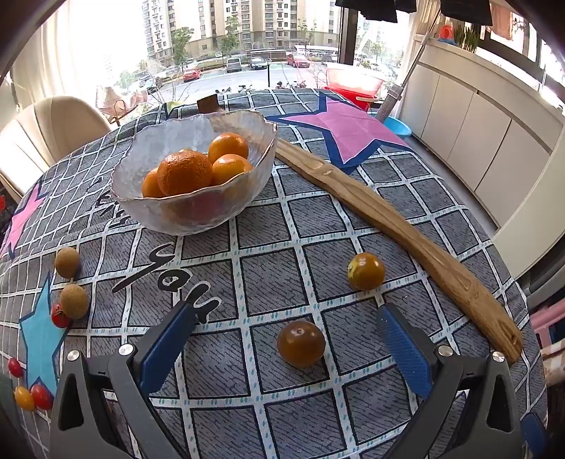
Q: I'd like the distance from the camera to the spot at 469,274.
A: 114 mm
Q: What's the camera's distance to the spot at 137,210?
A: 102 mm
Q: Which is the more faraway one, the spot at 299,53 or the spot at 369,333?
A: the spot at 299,53
